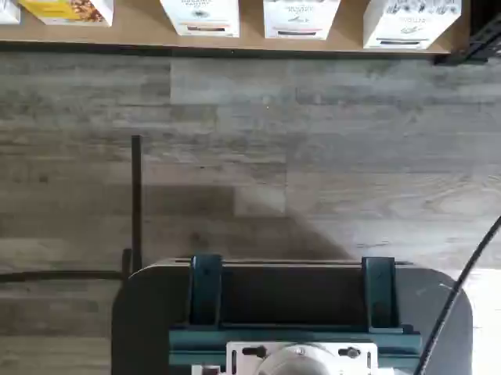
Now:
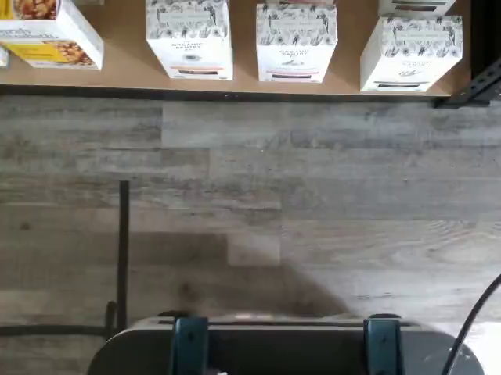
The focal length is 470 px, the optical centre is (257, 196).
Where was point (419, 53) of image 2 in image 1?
[419, 10]
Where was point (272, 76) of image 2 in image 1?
[278, 32]
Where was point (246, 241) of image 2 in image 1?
[252, 193]
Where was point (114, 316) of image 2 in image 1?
[130, 262]
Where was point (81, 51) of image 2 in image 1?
[93, 8]
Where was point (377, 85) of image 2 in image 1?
[380, 42]
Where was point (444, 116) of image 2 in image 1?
[443, 74]
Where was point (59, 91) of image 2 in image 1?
[71, 47]
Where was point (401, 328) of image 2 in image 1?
[396, 266]
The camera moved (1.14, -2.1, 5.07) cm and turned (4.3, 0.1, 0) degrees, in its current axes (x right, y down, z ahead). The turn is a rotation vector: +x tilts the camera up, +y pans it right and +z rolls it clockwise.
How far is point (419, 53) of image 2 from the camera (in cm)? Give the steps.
Match in image 1: (419, 10)
Lens distortion: small
Without the rotation = (419, 10) rotated by (-4.3, -0.1, 0) degrees = (414, 50)
Shift in x = 414 - 419 = -5 px, too small to triangulate
Depth ≈ 70.3 cm
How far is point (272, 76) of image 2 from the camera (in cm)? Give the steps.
Match in image 1: (278, 32)
Lens distortion: small
Without the rotation = (278, 32) rotated by (-4.3, -0.1, 0) degrees = (277, 71)
Shift in x = 277 - 272 = 5 px, too small to triangulate
Depth ≈ 85.9 cm
